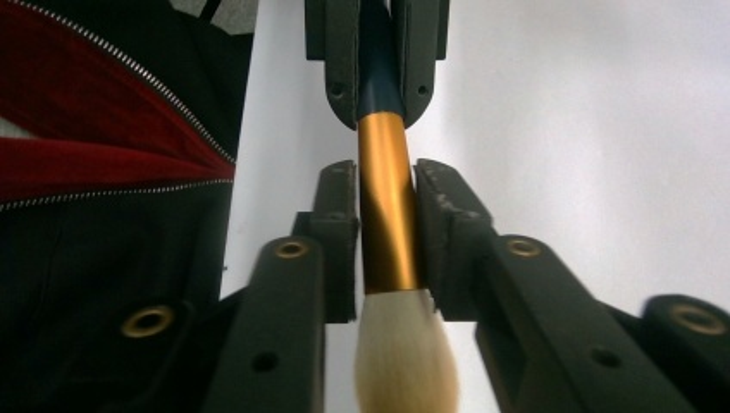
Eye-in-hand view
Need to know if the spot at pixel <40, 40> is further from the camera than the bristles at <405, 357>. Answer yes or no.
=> Yes
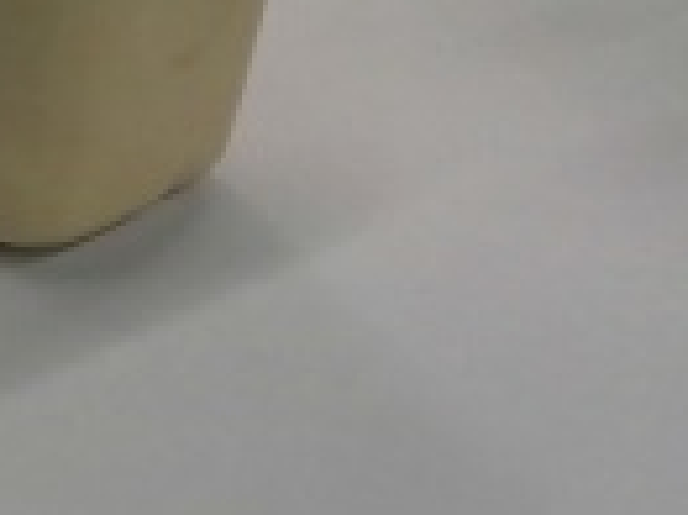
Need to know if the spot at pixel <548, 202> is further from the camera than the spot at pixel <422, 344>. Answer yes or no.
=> Yes
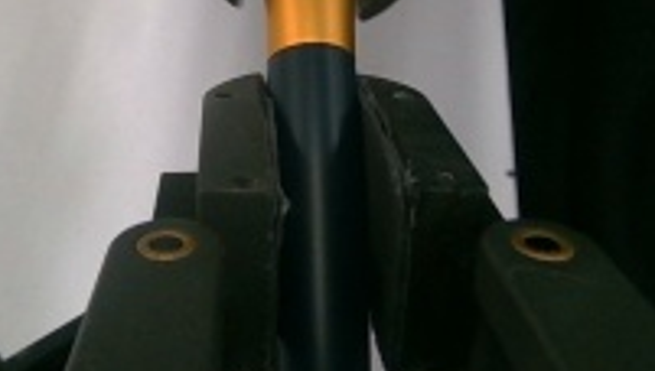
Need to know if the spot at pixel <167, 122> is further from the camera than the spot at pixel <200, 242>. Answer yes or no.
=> Yes
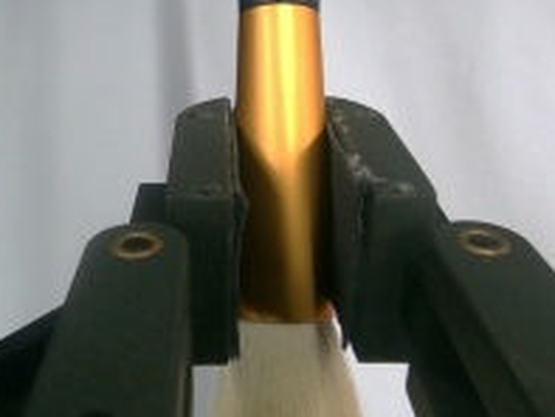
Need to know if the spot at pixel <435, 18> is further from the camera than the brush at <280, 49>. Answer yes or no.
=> Yes
